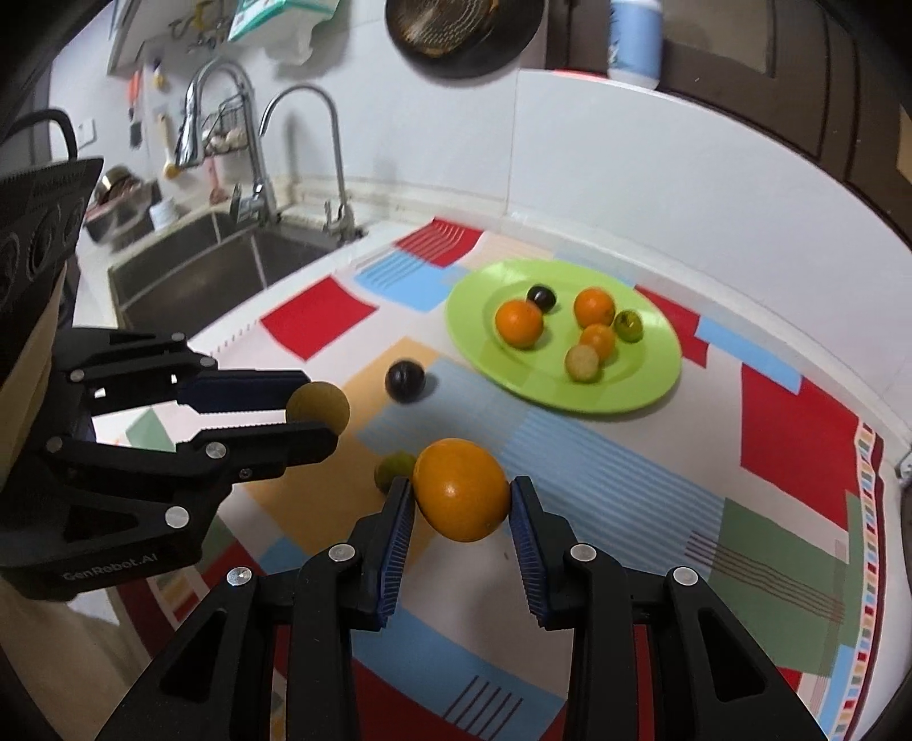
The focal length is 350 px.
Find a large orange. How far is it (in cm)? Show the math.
Pixel: (460, 484)
Endpoints: (420, 509), (501, 468)
Size in the image = √((501 - 420)² + (509 - 468)²) = 91 px
Real size ≈ 2.9 cm
Distance from the camera = focal length · real size / size in the image = 350 · 2.9 / 91 = 11.2 cm
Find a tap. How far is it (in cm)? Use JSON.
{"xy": [343, 227], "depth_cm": 46.1}
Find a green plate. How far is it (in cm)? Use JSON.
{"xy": [641, 371], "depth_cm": 26.5}
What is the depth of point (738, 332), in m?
0.304
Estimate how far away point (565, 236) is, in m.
0.379
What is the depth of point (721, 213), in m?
0.256
